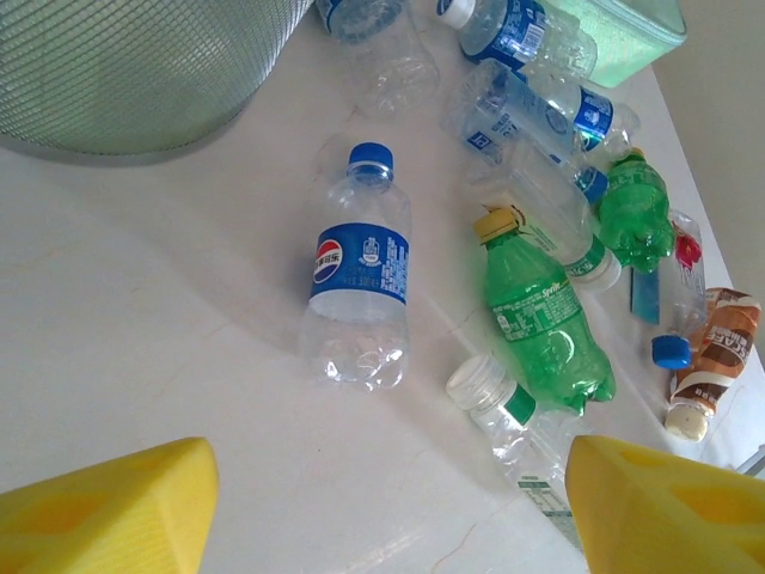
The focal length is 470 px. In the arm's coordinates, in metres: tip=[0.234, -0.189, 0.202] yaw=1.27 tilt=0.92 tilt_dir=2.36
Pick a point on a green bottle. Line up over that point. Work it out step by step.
Green bottle: at (530, 293)
Spot straight below the gripper: (204, 454)
Gap right in the picture ~ 0.196 m
Gap up in the picture ~ 0.105 m
Picture right, in the arm's axes = (cos(yaw), sin(yaw)) = (cos(1.27), sin(1.27)) = (0.296, 0.955)
Picture up, in the arm's axes = (-sin(yaw), cos(yaw)) = (-0.955, 0.296)
Move = gap right * picture right + gap up * picture up = 0.196 * (0.296, 0.955) + 0.105 * (-0.955, 0.296) = (-0.042, 0.218) m
Target = tip + move = (0.234, -0.189) + (-0.042, 0.218) = (0.192, 0.029) m
Length of the move = sqrt((-0.042)**2 + 0.218**2) = 0.222 m
Lined up before moving (within 0.02 m)? 0.222 >= 0.02, so no
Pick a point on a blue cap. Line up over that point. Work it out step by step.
Blue cap: at (671, 349)
Spot straight below the gripper: (204, 454)
Gap right in the picture ~ 0.392 m
Gap up in the picture ~ 0.086 m
Picture right, in the arm's axes = (cos(yaw), sin(yaw)) = (cos(1.27), sin(1.27)) = (0.296, 0.955)
Picture up, in the arm's axes = (-sin(yaw), cos(yaw)) = (-0.955, 0.296)
Move = gap right * picture right + gap up * picture up = 0.392 * (0.296, 0.955) + 0.086 * (-0.955, 0.296) = (0.034, 0.400) m
Target = tip + move = (0.234, -0.189) + (0.034, 0.400) = (0.268, 0.211) m
Length of the move = sqrt(0.034**2 + 0.400**2) = 0.401 m
Lined up before moving (within 0.02 m)? 0.401 >= 0.02, so no
